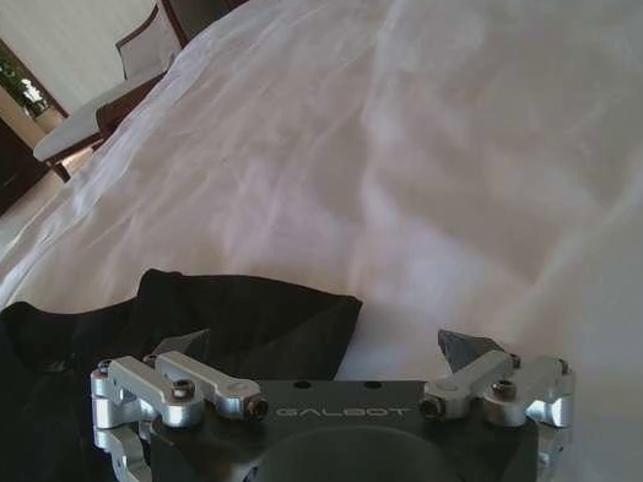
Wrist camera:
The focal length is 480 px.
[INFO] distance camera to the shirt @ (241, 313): 310 millimeters
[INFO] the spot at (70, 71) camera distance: 3833 millimeters
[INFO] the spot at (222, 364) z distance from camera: 285 millimeters
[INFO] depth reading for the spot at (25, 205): 4046 millimeters
